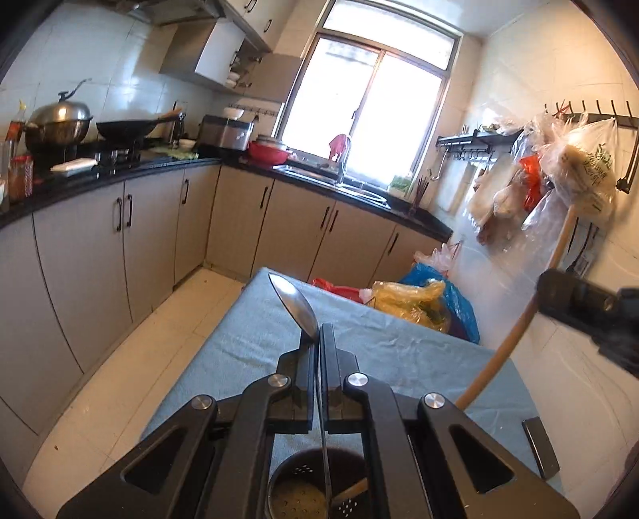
Nearer to camera: point (475, 228), or point (310, 238)?
point (475, 228)
If you measured from the camera, how much farther would point (335, 145) be than point (151, 143)?
39.7 cm
Give the depth of point (445, 363) relative to the camera.
41.2 cm
which one is more distant point (458, 187) or point (247, 473)
point (458, 187)
Find the distance between point (151, 143) and point (475, 228).
178.8 cm
